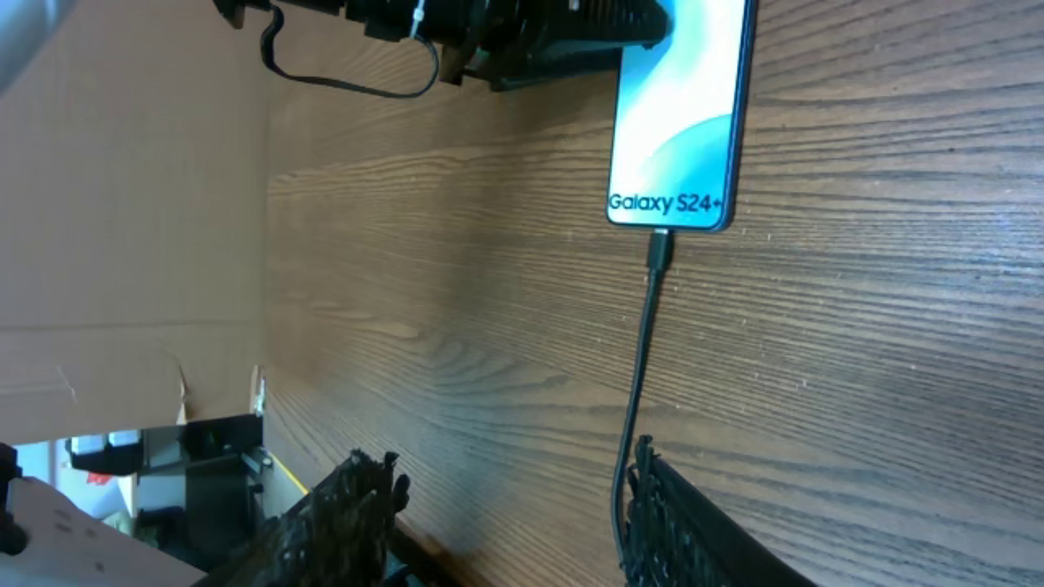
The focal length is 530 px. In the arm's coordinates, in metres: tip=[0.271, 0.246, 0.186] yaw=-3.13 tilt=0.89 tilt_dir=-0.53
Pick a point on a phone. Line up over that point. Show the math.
Phone: at (682, 79)
Where the gripper would land: (848, 369)
Offset right in the image ~ -0.077 m
Offset up in the image ~ 0.145 m
Image right, in the arm's axes = (cos(yaw), sin(yaw)) = (cos(-3.13), sin(-3.13)) = (-1.000, -0.012)
Image up, in the arm's axes = (-sin(yaw), cos(yaw)) = (0.012, -1.000)
Move = offset right * image right + offset up * image up = -0.077 * (-1.000, -0.012) + 0.145 * (0.012, -1.000) = (0.079, -0.144) m
Goal = tip + move = (0.271, 0.246) + (0.079, -0.144) = (0.350, 0.102) m
Length of the move = sqrt(0.079**2 + (-0.144)**2) = 0.164 m
Lined up to begin with (within 0.02 m)? 0.164 >= 0.02, so no
